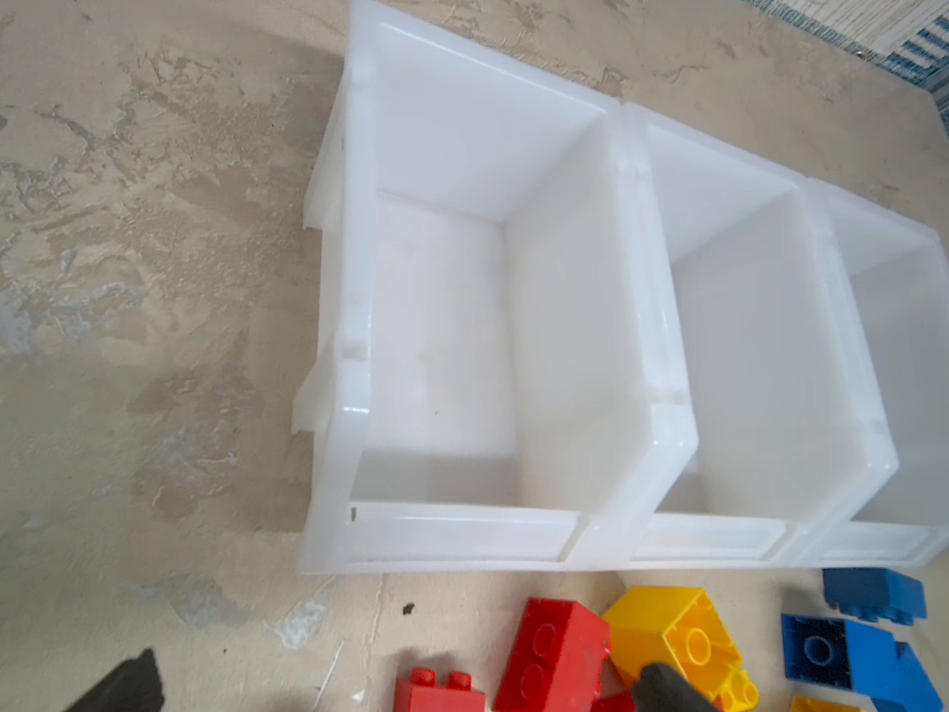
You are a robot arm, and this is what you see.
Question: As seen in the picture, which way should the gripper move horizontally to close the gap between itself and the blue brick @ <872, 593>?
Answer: Right

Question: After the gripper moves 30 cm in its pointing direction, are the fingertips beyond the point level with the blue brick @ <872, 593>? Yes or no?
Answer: Yes

